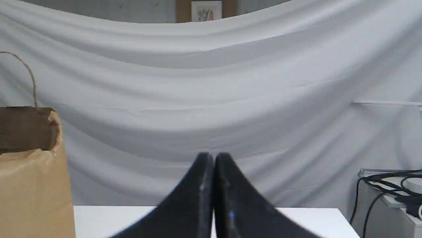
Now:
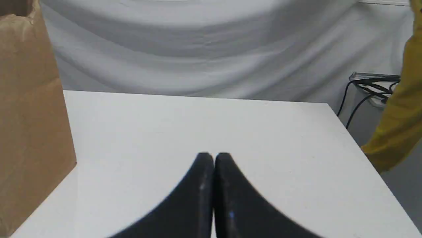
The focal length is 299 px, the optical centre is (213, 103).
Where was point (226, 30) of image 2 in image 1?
[231, 133]
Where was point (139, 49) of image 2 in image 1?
[147, 154]
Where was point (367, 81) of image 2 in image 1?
[377, 178]
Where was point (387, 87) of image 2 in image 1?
[398, 183]
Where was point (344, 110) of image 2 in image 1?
[359, 209]
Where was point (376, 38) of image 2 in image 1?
[376, 135]
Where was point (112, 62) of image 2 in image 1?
[120, 169]
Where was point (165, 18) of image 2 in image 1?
[173, 125]
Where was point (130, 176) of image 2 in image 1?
out of view
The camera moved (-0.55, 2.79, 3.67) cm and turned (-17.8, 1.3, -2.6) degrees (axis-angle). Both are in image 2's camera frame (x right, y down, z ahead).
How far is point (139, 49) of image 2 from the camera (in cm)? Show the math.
Match in image 1: (147, 154)
Lens distortion: small
Without the rotation = (147, 154) rotated by (17.8, -1.3, 2.6) degrees = (140, 57)
Disparity in y = 57 − 49 = 8 px, too small to triangulate
Depth ≈ 124.2 cm
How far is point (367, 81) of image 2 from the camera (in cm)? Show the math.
Match in image 1: (377, 178)
Lens distortion: small
Without the rotation = (377, 178) rotated by (17.8, -1.3, 2.6) degrees = (362, 90)
Disparity in y = 90 − 81 = 9 px, too small to triangulate
Depth ≈ 119.3 cm
